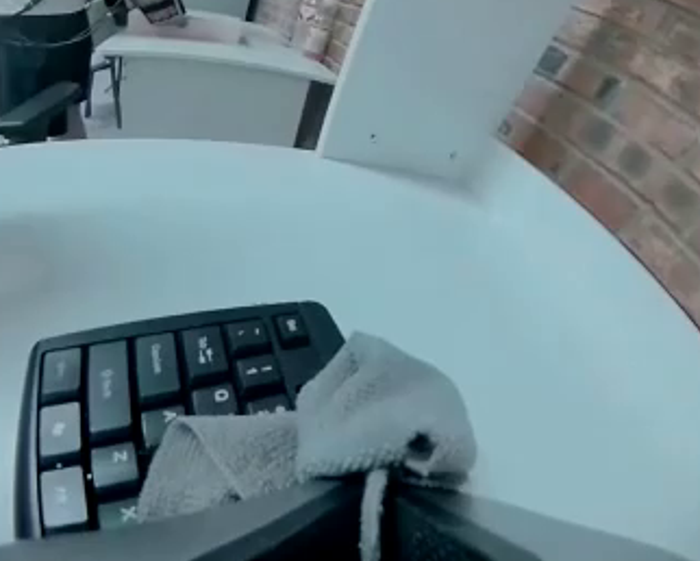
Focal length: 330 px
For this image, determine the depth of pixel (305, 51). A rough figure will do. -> roughly 99 cm
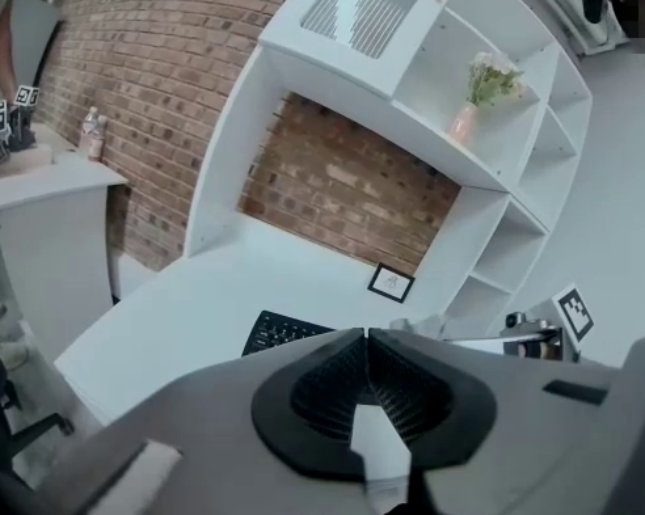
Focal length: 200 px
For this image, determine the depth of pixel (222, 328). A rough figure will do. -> roughly 35 cm
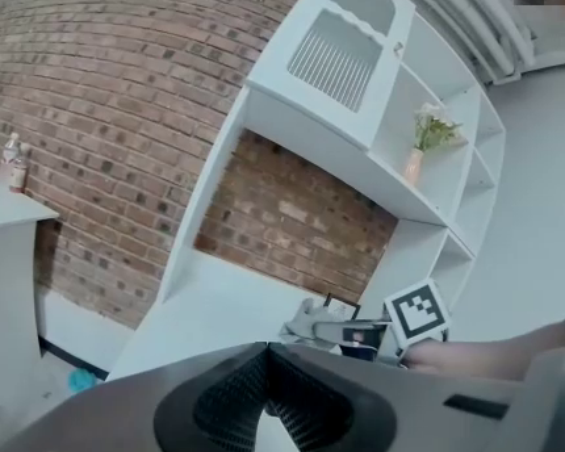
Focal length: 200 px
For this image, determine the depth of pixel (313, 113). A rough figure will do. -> roughly 39 cm
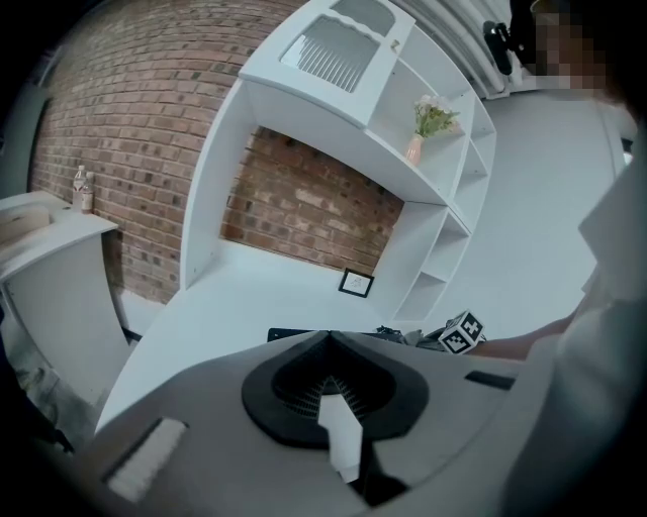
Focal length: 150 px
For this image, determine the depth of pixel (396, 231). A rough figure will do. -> roughly 68 cm
